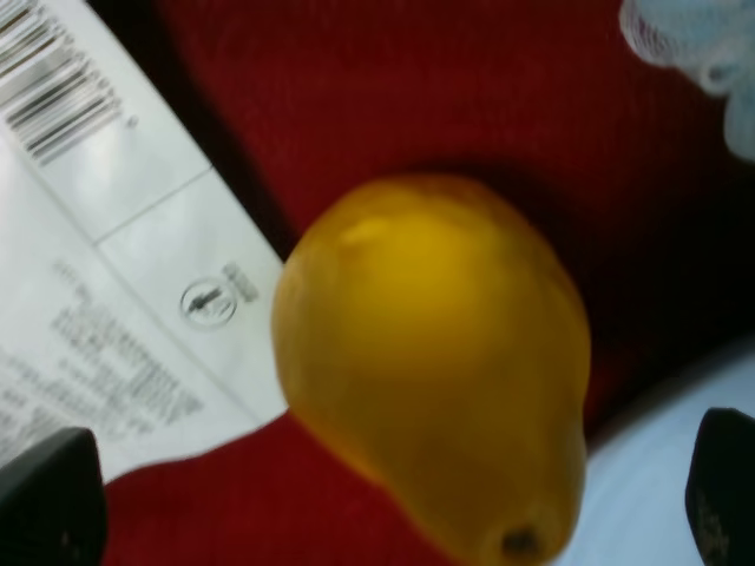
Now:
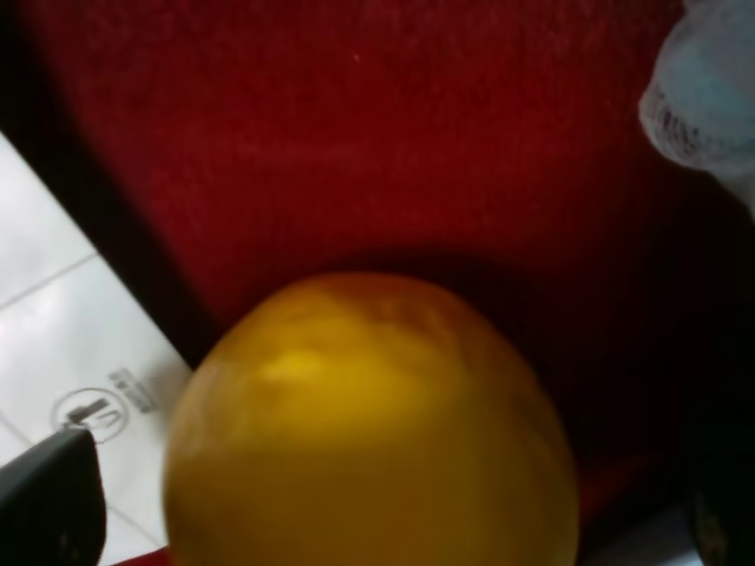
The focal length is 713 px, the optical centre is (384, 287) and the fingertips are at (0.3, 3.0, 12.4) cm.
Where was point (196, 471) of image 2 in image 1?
[301, 312]
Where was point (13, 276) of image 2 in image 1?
[149, 187]
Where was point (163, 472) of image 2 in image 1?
[273, 329]
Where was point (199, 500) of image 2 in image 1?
[305, 334]
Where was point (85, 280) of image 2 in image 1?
[203, 189]
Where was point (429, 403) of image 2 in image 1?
[470, 247]
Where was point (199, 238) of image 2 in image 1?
[285, 162]
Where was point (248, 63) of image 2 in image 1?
[318, 12]
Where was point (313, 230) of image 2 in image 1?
[372, 148]
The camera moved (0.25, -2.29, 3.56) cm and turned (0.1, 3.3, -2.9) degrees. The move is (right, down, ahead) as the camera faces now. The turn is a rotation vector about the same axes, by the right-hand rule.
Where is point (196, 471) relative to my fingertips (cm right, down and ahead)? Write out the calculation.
Match in image 1: (301, 312)
Lens distortion: small
Without the rotation = (301, 312) rotated by (-0.1, -3.3, 2.9) degrees = (258, 308)
Disparity in y = 308 − 471 = -163 px
Pixels from centre = 308 − 287 = 21 px
Depth = (focal length × move down − pixels from centre × move ahead) / disparity = (713 × (-2.29) − 21 × 3.56) / (-163) = (-1632.77 − 74.76) / (-163) = -1707.53 / (-163) = 10.5 cm
Right of the camera = (x − centre x) × depth / focal length = (196 − 384) × 10.5 / 713 = -2.8 cm
Down from the camera = (y − centre y) × depth / focal length = (471 − 287) × 10.5 / 713 = 2.7 cm
Offset = (right, down, depth) − fingertips = (-2.8, 2.7, 10.5) − (0.3, 3.0, 12.4) = (-3.1, -0.3, -1.9) cm
Between the fingers? maybe
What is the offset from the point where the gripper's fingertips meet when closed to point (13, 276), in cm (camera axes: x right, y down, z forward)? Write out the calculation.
Match in image 1: (149, 187)
Lens distortion: small
Without the rotation = (149, 187) rotated by (-0.1, -3.3, 2.9) degrees = (108, 173)
Disparity in y = 173 − 276 = -103 px
Pixels from centre = 173 − 287 = -114 px
Depth = (focal length × move down − pixels from centre × move ahead) / disparity = (713 × (-2.29) − (-114) × 3.56) / (-103) = (-1632.77 − (-405.84)) / (-103) = -1226.93 / (-103) = 11.9 cm
Right of the camera = (x − centre x) × depth / focal length = (13 − 384) × 11.9 / 713 = -6.2 cm
Down from the camera = (y − centre y) × depth / focal length = (276 − 287) × 11.9 / 713 = -0.2 cm
Offset = (right, down, depth) − fingertips = (-6.2, -0.2, 11.9) − (0.3, 3.0, 12.4) = (-6.5, -3.2, -0.5) cm
Between the fingers? no
